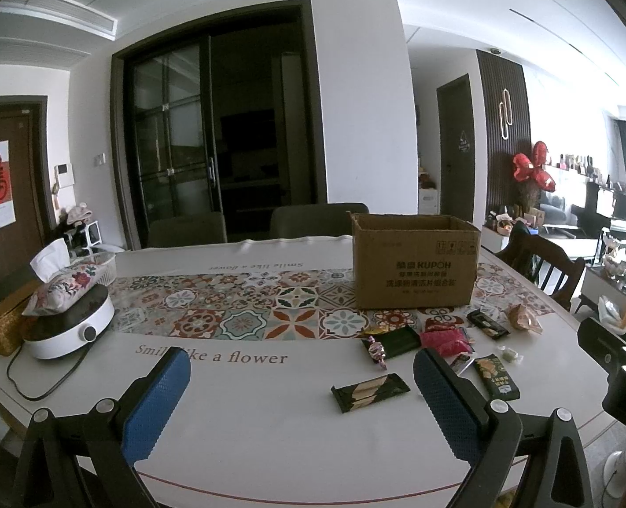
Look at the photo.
* **point (x=189, y=185) to point (x=315, y=378) dist (cm):** 183
* **point (x=252, y=245) depth value (cm):** 93
* **est. distance point (x=252, y=245) to point (x=327, y=192) (cm):** 87
* **point-to-point distance point (x=347, y=374)–point (x=380, y=70) (cm):** 175
* **farther target (point (x=420, y=89), point (x=380, y=70)):** point (x=420, y=89)
* **proximity winner point (x=315, y=378) vs point (x=327, y=192):** point (x=315, y=378)
* **point (x=189, y=185) observed depth (cm):** 178
* **lens-to-point (x=347, y=374) distance (cm):** 34
